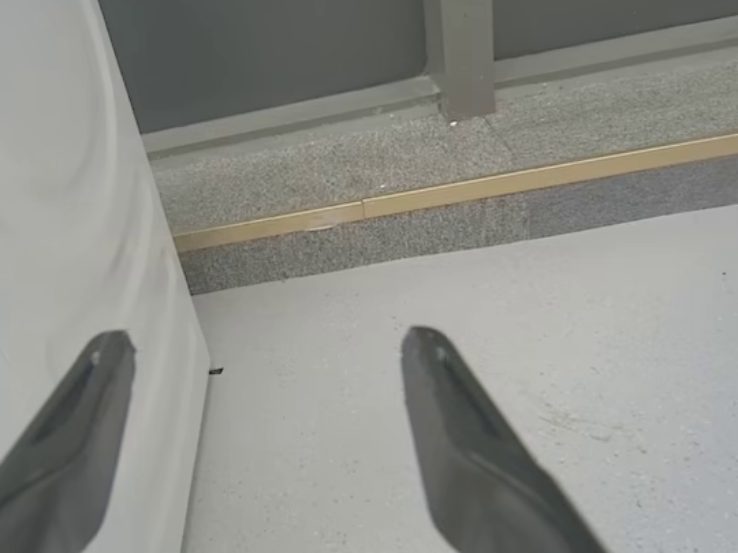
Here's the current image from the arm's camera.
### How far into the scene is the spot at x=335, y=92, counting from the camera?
114.8 cm

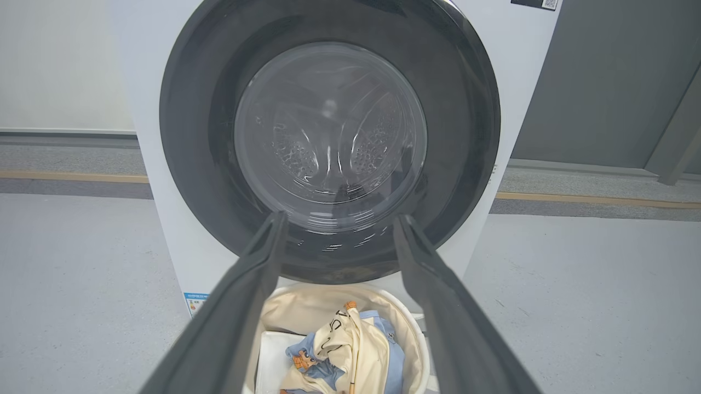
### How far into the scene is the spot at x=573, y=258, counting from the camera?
101.6 cm

